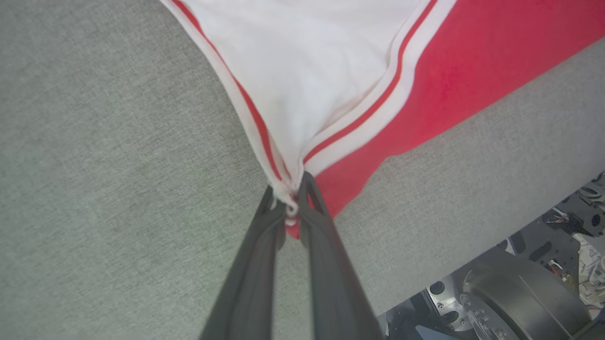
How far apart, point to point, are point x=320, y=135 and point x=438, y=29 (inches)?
Roughly 3.7 in.

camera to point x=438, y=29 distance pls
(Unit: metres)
Roughly 0.132 m.

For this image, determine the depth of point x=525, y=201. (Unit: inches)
Roughly 6.8 in.

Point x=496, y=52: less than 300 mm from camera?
Yes.

